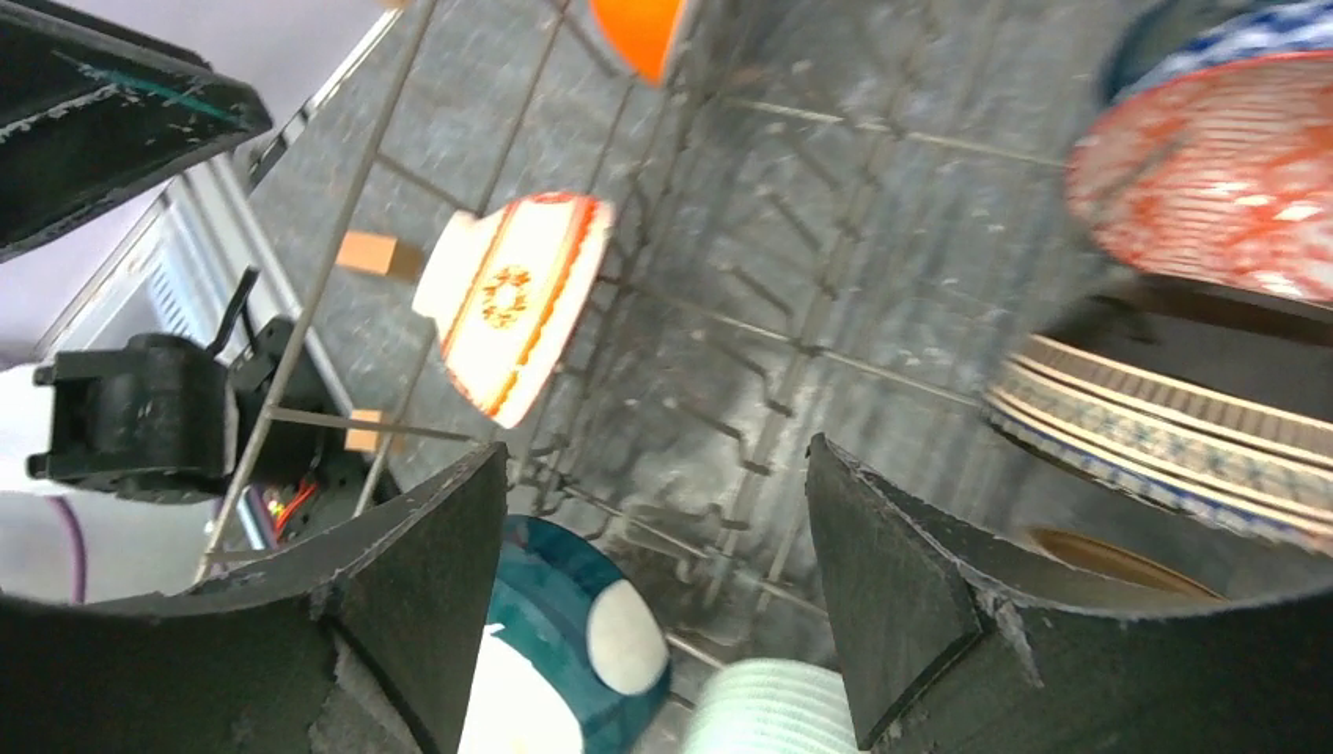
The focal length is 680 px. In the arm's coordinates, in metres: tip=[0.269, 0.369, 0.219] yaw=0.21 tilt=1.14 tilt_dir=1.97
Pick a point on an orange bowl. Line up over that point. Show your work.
Orange bowl: pixel (640, 35)
Going straight down, the gripper lands at: (820, 495)
Gap right in the picture ≈ -0.051 m
Gap up in the picture ≈ 0.198 m
Picture right, in the arm's axes = (cos(yaw), sin(yaw)) = (cos(0.21), sin(0.21)) = (0.978, 0.208)
Picture up, in the arm's axes = (-sin(yaw), cos(yaw)) = (-0.208, 0.978)
Move = gap right × picture right + gap up × picture up = -0.051 × (0.978, 0.208) + 0.198 × (-0.208, 0.978) = (-0.091, 0.183) m
New position = tip + move = (0.269, 0.369) + (-0.091, 0.183) = (0.178, 0.552) m
Distance to move = √((-0.091)² + 0.183²) = 0.204 m
Lined up already (within 0.02 m)? 0.204 ≥ 0.02, so no
